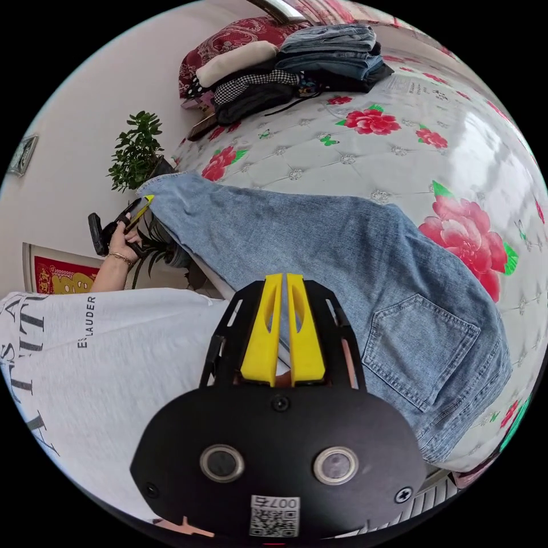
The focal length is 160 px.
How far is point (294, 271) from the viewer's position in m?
0.317

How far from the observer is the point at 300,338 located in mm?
73

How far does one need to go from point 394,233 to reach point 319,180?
218 millimetres

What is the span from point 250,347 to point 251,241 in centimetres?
34.0

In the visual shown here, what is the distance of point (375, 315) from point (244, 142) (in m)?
0.737

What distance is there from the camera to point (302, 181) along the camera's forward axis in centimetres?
35.2

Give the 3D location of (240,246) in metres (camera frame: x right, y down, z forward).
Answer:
(-0.092, -0.085, 0.397)

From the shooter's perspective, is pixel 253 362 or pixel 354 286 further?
pixel 354 286

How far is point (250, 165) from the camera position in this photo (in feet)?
1.476

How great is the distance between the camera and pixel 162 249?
1.176 metres

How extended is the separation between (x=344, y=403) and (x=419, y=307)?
10.11 inches

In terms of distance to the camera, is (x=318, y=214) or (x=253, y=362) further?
(x=318, y=214)

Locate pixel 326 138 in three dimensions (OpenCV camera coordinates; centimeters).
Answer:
(14.2, -40.1, 34.0)

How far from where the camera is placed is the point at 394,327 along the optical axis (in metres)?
0.207

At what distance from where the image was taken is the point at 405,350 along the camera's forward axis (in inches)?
7.41

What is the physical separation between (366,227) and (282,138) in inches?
17.43

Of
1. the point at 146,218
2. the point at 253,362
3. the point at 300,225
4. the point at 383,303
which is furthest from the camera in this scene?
the point at 146,218

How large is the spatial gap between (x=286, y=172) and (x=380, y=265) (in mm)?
336

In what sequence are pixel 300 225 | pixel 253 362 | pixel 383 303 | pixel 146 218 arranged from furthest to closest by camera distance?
1. pixel 146 218
2. pixel 300 225
3. pixel 383 303
4. pixel 253 362

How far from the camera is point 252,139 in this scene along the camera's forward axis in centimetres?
49.1

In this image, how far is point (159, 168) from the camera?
24.52 inches

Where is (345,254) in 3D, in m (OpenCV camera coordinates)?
(0.123, -0.046, 0.269)

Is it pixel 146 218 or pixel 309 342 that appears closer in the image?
pixel 309 342
